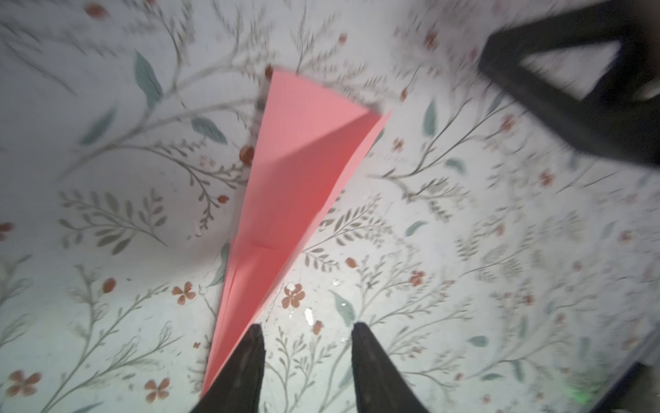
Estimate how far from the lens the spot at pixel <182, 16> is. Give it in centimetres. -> 13.6 cm.
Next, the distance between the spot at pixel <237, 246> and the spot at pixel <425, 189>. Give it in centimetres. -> 15.3 cm.
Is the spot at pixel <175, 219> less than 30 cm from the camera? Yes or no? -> Yes.
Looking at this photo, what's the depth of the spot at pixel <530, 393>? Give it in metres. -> 0.238 m.
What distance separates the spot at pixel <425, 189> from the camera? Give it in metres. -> 0.191 m.
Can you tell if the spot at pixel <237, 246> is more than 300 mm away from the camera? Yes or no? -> No.
